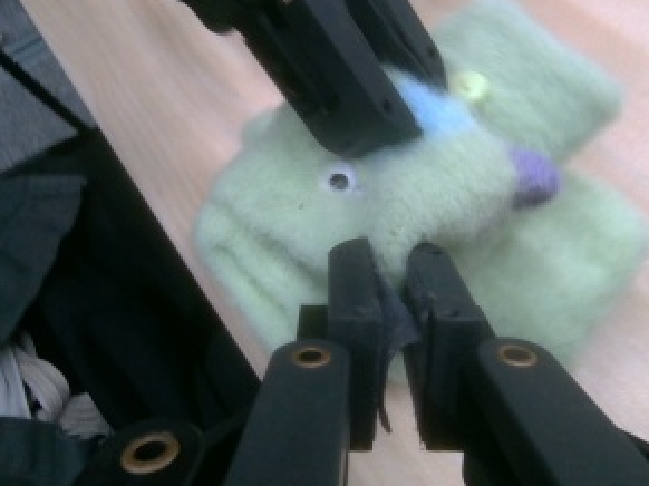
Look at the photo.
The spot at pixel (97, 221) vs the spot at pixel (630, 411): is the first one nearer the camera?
nope
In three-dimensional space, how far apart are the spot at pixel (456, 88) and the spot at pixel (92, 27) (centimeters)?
18.8 centimeters
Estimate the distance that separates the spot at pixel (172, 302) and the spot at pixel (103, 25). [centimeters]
13.7 centimeters
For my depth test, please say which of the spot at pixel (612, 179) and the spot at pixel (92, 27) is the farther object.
the spot at pixel (92, 27)
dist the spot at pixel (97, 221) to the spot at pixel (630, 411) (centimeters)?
25.8 centimeters
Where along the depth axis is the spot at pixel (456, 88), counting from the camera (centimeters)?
11.8 centimeters
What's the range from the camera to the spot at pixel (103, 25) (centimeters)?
22.7 centimeters
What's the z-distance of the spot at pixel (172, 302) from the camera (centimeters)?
25.6 centimeters
